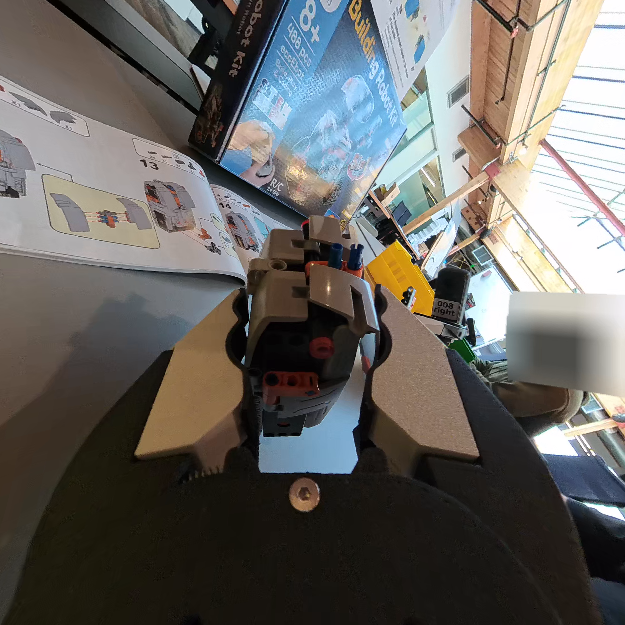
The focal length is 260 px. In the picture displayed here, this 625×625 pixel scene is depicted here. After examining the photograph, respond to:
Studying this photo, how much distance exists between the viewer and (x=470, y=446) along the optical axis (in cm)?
6.2

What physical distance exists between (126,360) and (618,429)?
756.3 cm

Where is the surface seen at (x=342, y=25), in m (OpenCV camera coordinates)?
(0.031, -0.296, 0.271)

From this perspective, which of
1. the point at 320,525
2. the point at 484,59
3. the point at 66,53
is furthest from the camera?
the point at 484,59

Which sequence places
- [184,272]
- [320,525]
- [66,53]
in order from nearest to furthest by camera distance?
[320,525]
[184,272]
[66,53]

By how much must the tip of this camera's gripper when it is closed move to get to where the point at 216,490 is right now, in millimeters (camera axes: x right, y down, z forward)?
(-18, 49, -102)

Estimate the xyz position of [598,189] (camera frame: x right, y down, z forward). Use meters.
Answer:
(5.379, -2.309, 4.927)

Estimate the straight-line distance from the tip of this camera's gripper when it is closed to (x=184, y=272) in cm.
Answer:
9.3

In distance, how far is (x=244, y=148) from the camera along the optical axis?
27.8cm

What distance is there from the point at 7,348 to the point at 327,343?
0.399 ft

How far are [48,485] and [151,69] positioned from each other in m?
0.42

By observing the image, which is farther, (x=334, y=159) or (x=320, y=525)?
(x=334, y=159)

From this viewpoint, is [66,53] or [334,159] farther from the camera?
[334,159]

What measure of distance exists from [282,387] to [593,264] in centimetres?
703.6

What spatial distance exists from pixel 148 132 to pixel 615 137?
6.92 meters

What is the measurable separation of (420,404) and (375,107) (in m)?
0.45

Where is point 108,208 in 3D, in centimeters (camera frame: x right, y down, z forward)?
(-12.6, -6.4, 16.2)

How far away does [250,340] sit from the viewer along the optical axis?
98mm

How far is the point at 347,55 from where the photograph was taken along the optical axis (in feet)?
0.97

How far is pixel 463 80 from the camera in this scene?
15.375ft

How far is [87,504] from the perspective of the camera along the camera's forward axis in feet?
0.17

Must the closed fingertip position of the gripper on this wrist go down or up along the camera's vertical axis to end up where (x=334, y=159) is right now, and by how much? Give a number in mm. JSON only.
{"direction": "up", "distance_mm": 209}

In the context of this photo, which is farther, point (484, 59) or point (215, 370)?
point (484, 59)

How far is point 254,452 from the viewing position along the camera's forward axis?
15.0cm

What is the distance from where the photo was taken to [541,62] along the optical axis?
139.72 inches

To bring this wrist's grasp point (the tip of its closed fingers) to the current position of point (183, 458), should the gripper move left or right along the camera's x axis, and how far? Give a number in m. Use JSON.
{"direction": "left", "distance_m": 0.029}

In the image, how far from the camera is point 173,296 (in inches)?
6.75
